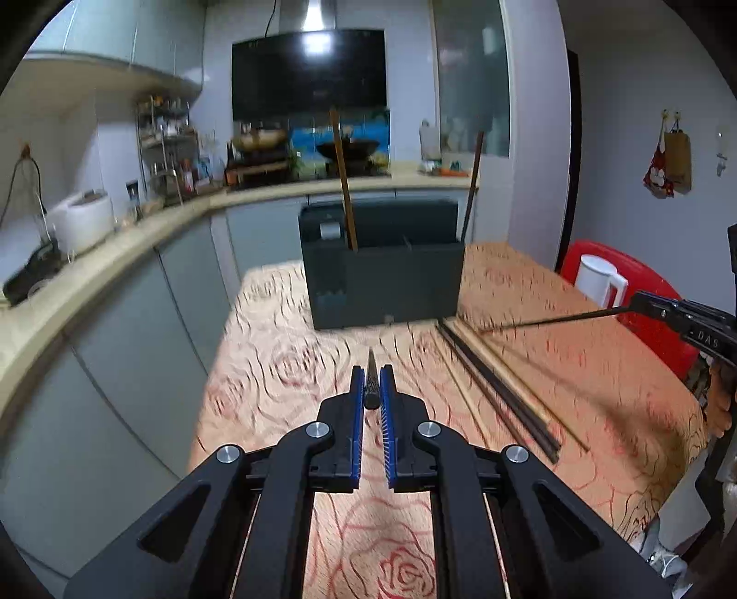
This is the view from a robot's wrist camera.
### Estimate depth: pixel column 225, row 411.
10.6 in

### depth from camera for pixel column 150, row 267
24.5 in

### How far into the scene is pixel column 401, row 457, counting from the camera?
2.8 in

